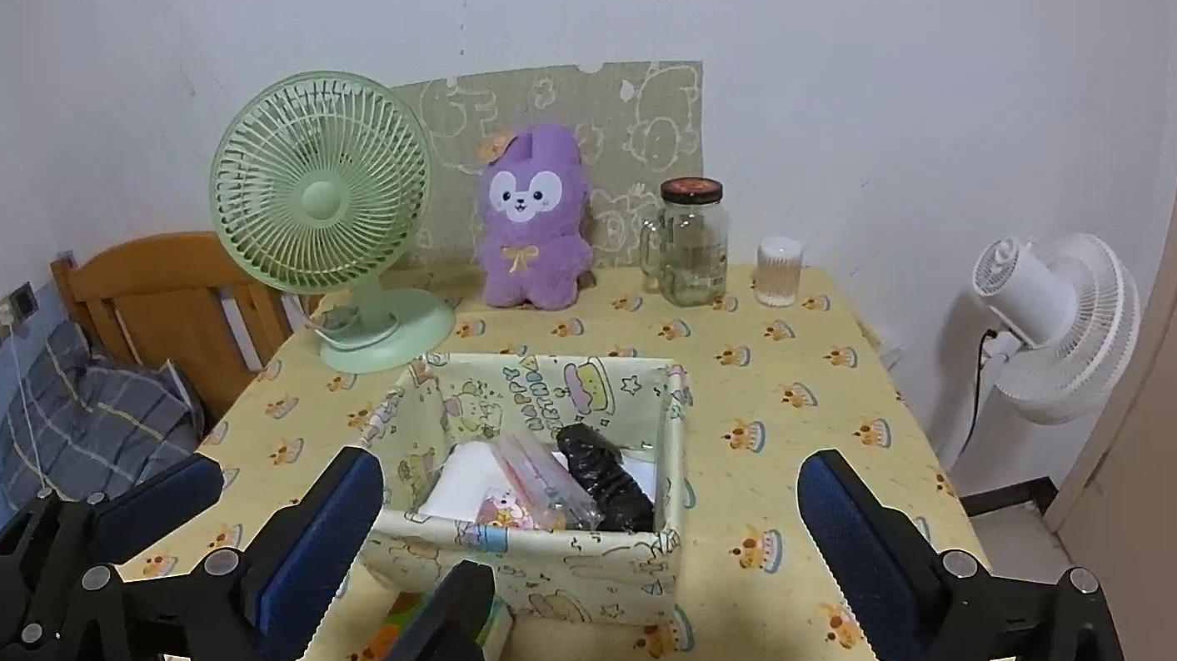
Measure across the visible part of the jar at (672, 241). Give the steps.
True size ≈ 10.2 cm
Edge pixels: (640, 241), (726, 242)
Apparent size = √((726 − 640)² + (242 − 241)²) = 86 px
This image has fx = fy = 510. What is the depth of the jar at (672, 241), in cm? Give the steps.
Depth = focal length × true size / apparent size = 510 × 10.2 / 86 = 60.5 cm
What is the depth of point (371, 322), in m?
0.57
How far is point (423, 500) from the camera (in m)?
0.34
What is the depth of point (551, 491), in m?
0.29
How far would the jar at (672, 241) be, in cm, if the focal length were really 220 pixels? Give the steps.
Depth = focal length × true size / apparent size = 220 × 10.2 / 86 = 26.1 cm
